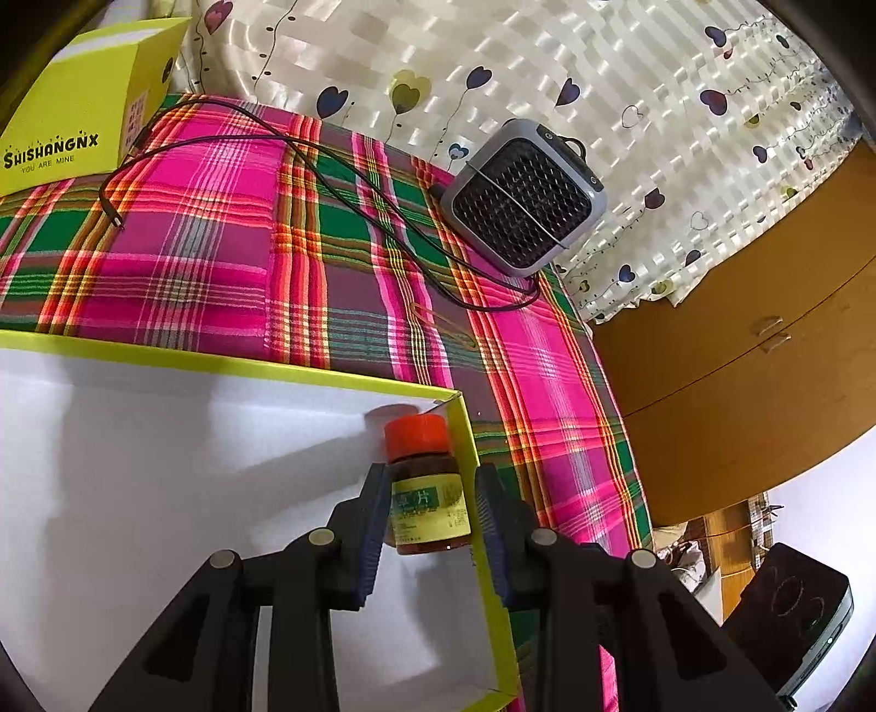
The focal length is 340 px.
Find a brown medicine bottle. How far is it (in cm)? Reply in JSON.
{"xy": [427, 493], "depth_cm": 12.0}
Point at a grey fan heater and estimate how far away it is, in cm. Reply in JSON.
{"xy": [522, 197], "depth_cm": 24.9}
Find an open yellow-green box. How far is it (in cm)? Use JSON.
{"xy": [350, 377], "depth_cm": 12.5}
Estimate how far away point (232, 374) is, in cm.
10.2
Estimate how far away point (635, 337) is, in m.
0.919
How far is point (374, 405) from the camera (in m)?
0.143
